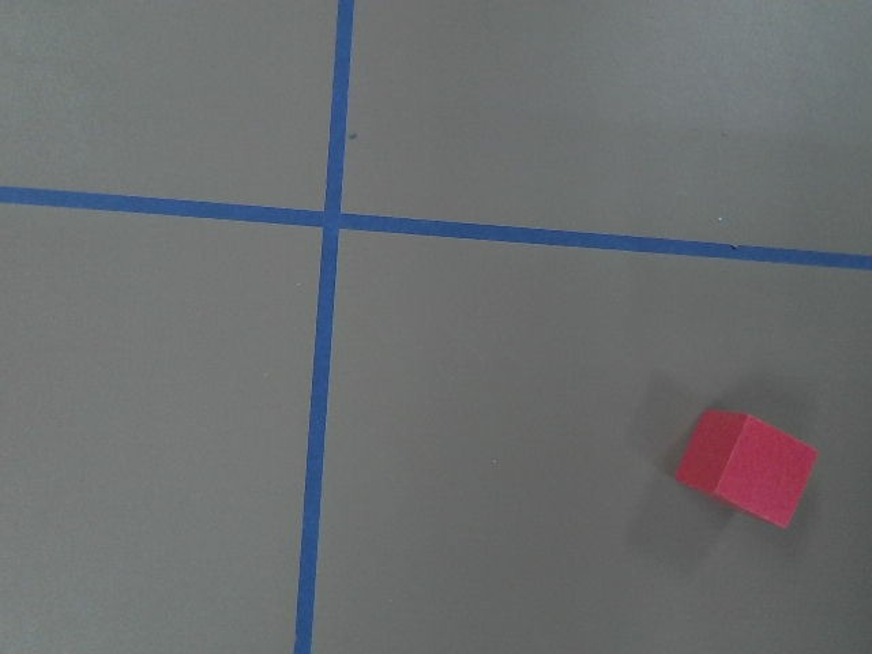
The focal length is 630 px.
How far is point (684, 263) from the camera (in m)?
0.425
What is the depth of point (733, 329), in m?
0.426
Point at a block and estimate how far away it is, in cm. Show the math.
Pixel: (743, 462)
Opposite edges: (730, 503), (765, 424)
Span in the image = √((765 − 730)² + (503 − 424)²) = 86 px
Real span ≈ 5.2 cm
Distance = focal length × real span / span in the image = 630 × 5.2 / 86 = 38.1 cm
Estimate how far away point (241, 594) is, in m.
0.385
